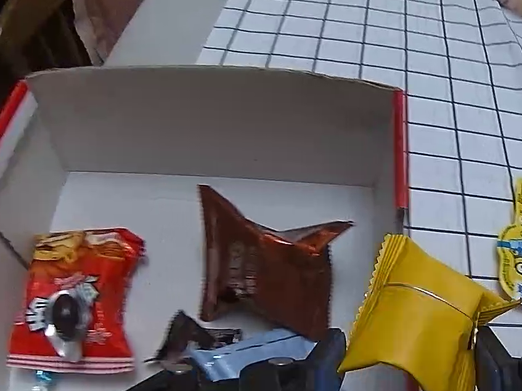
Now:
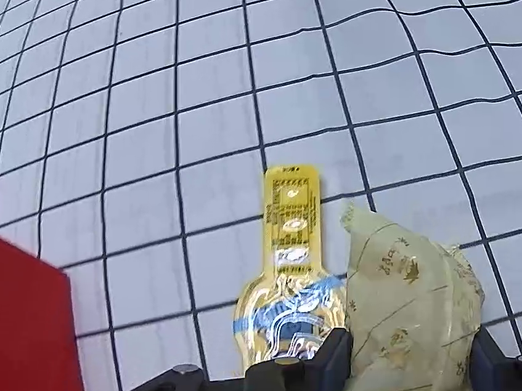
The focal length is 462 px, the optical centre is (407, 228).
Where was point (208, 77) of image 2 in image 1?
[475, 118]
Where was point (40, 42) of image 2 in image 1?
[337, 39]
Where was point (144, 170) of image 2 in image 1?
[437, 152]
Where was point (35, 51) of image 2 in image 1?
[334, 43]
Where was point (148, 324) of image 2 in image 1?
[437, 231]
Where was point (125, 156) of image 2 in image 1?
[423, 140]
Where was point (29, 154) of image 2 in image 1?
hidden
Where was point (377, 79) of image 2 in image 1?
out of view
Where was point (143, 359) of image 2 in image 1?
[430, 249]
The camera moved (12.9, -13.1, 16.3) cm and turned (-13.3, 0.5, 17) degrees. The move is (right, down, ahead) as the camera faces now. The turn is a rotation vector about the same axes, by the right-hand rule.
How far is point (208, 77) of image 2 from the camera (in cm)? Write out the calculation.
Match in image 1: (475, 118)
Lens distortion: too large to triangulate
Depth ≈ 23.9 cm
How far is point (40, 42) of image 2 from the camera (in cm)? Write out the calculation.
Match in image 1: (337, 39)
Lens distortion: too large to triangulate
Depth ≈ 24.6 cm
